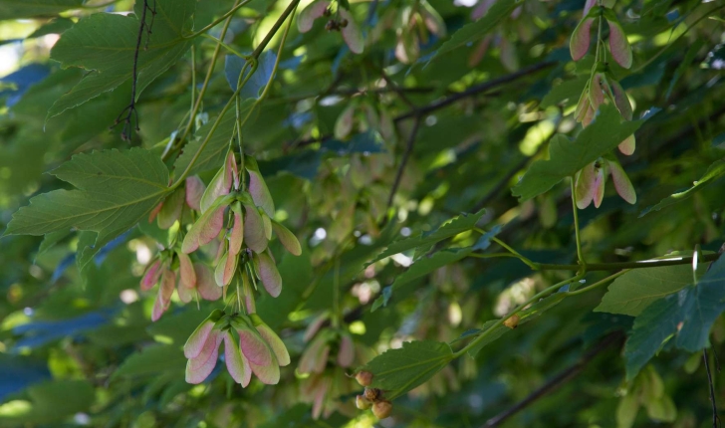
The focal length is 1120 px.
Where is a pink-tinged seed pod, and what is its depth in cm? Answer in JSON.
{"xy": [236, 361], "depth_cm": 57.7}
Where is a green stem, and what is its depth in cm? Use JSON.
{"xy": [514, 313], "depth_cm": 59.4}
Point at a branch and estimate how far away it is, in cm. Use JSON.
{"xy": [616, 265], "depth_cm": 60.6}
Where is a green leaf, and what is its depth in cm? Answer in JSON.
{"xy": [97, 196], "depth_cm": 61.4}
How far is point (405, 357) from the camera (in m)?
0.613
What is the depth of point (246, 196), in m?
0.583
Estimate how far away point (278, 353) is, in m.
0.595
